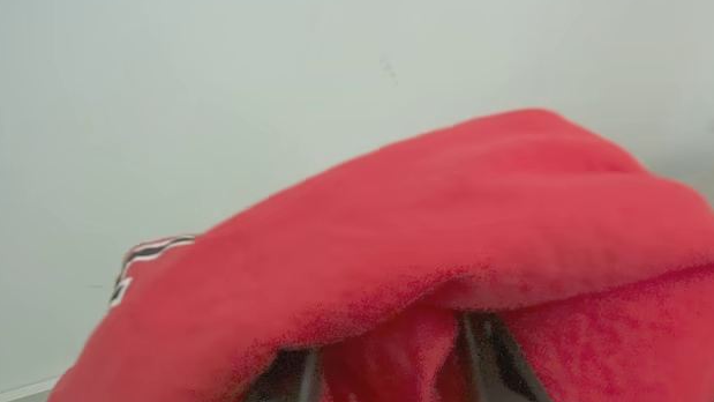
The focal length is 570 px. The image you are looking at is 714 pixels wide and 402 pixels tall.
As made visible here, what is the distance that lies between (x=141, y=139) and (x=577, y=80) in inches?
26.68

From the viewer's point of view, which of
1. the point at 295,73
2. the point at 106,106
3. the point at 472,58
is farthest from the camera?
the point at 472,58

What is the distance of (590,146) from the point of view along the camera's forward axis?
0.385ft

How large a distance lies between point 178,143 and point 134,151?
0.046 metres

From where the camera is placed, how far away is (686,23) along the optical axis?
3.290 ft

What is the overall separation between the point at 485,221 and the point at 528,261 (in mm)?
11

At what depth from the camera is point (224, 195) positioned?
2.270 ft

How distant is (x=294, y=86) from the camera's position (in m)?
0.670

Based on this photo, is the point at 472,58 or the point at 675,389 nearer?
the point at 675,389

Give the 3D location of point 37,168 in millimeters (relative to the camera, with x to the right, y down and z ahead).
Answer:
(-311, -31, 566)

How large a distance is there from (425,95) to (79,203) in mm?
446

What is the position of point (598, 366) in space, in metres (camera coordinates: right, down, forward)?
(0.042, 0.029, 0.093)

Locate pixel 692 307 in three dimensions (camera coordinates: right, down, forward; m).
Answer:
(0.059, 0.019, 0.095)

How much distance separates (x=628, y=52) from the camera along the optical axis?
0.961 meters

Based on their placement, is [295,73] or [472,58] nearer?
[295,73]

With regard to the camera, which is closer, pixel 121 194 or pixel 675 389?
pixel 675 389

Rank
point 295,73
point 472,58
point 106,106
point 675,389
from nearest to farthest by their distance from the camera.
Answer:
point 675,389 < point 106,106 < point 295,73 < point 472,58

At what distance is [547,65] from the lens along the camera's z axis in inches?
34.35

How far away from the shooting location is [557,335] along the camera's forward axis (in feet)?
0.314

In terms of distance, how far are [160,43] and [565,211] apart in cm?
55.0

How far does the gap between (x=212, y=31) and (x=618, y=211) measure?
559 millimetres

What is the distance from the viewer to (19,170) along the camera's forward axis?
21.99 inches

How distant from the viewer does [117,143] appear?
595 millimetres
